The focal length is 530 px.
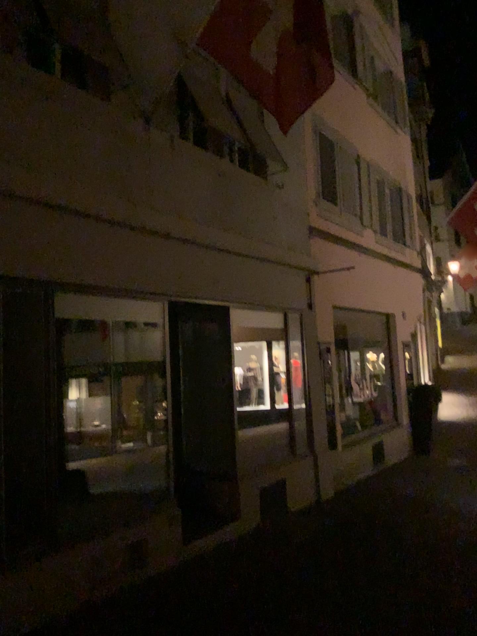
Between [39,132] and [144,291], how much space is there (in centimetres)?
151

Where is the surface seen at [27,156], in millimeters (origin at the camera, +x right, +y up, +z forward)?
(-1470, 1081, 3699)

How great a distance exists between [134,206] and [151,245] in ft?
1.24

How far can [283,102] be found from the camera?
390 cm

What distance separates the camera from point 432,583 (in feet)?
13.9

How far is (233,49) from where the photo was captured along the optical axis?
4.29 m

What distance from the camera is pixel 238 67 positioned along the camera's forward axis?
4.28m

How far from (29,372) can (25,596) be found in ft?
4.70

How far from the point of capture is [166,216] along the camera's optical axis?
4.89 m

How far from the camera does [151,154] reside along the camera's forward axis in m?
4.89

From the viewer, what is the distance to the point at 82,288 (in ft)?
13.4

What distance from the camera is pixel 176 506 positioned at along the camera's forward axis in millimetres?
4676

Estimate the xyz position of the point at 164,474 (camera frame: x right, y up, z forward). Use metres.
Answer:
(-0.65, -1.44, 4.67)

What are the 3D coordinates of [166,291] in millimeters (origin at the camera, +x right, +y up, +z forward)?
(-650, 187, 4840)

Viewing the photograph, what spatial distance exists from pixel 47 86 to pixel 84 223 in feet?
3.38

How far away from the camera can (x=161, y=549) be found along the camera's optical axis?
4.49 metres
